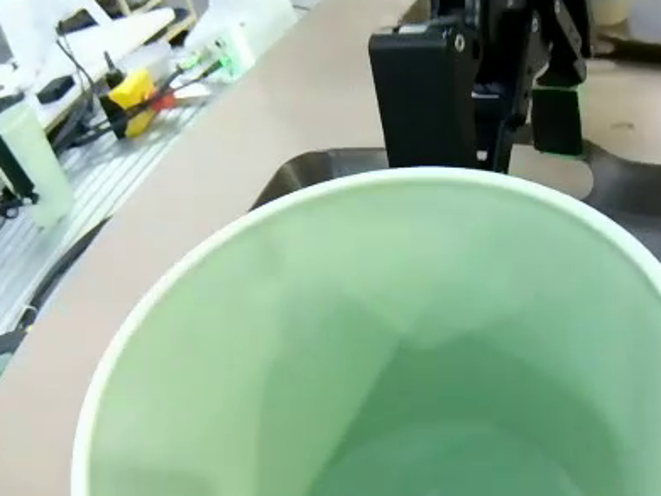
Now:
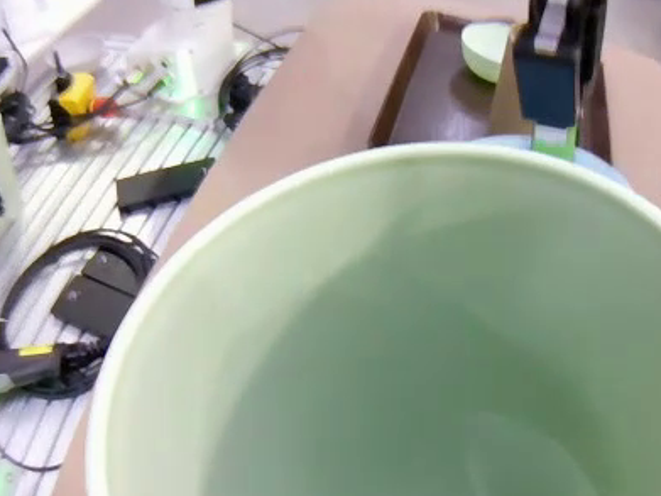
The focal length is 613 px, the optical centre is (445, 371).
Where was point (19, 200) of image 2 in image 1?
[71, 198]
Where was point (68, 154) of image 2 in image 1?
[127, 149]
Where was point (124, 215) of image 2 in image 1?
hidden
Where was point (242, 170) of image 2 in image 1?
[254, 87]
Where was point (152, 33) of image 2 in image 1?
[205, 18]
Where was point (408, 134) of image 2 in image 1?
hidden
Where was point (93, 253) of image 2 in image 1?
hidden
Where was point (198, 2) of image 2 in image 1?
out of view
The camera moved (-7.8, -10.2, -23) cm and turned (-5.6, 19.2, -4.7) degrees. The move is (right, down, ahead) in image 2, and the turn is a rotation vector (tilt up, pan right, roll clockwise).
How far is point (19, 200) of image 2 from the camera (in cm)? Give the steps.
Match in image 1: (71, 198)
Lens distortion: too large to triangulate
Depth by eye: about 69.3 cm
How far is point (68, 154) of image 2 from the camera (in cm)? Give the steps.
Match in image 1: (127, 149)
Lens distortion: too large to triangulate
Depth by eye: about 77.1 cm
